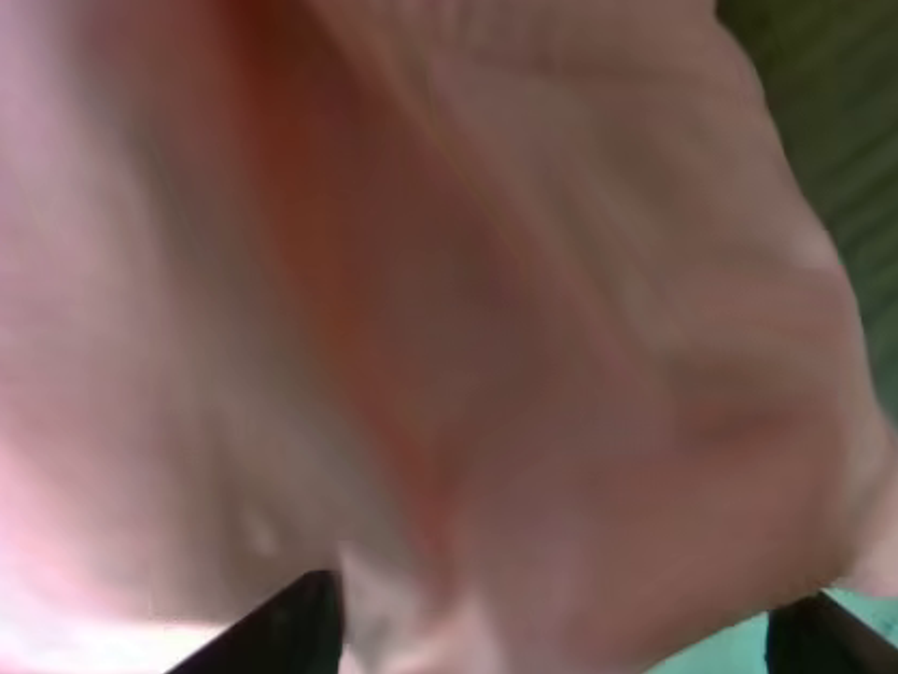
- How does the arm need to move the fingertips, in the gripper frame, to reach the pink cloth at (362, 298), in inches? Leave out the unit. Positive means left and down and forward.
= [+1.1, -1.5, +1.0]
